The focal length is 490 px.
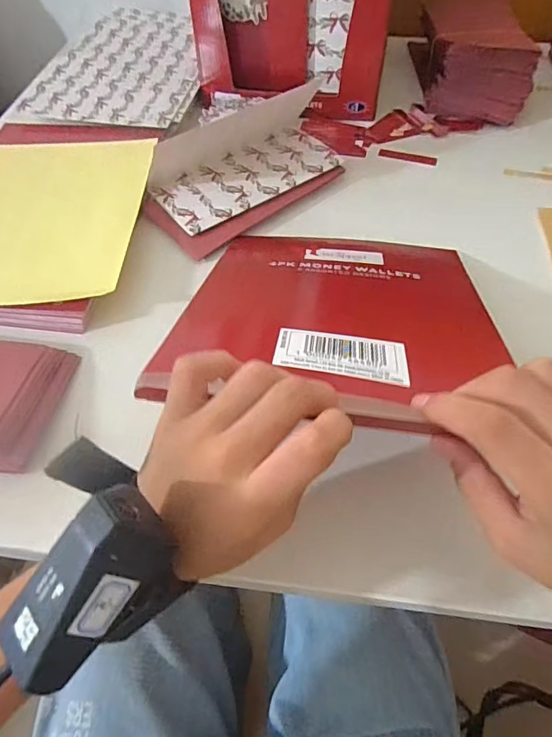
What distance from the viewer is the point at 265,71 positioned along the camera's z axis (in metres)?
0.540

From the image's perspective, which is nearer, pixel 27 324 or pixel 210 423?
pixel 210 423

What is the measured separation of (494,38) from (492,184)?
186 mm

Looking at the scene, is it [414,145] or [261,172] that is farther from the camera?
[414,145]

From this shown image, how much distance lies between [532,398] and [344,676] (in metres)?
0.257

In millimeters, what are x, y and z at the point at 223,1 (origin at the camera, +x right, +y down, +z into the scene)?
(-52, -365, 483)

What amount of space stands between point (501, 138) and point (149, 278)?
16.01 inches

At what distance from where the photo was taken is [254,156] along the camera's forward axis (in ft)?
1.587

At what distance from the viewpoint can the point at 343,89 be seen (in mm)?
525

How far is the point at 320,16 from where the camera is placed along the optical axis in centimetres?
48.5

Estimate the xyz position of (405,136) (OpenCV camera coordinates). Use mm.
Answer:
(141, -252, 529)

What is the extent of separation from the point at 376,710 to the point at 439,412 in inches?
9.75

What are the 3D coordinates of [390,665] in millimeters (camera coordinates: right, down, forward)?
(81, 210, 347)

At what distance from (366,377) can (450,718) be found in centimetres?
28.6

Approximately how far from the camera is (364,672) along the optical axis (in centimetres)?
34.1

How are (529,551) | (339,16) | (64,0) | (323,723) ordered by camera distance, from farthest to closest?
1. (64,0)
2. (339,16)
3. (323,723)
4. (529,551)

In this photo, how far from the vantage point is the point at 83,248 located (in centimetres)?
41.2

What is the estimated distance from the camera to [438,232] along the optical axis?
0.439 m

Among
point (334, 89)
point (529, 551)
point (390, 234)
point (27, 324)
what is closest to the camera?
point (529, 551)

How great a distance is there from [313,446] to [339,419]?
2.0 cm

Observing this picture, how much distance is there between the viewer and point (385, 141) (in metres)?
0.525

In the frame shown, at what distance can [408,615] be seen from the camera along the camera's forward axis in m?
0.368

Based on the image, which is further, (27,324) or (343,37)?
(343,37)
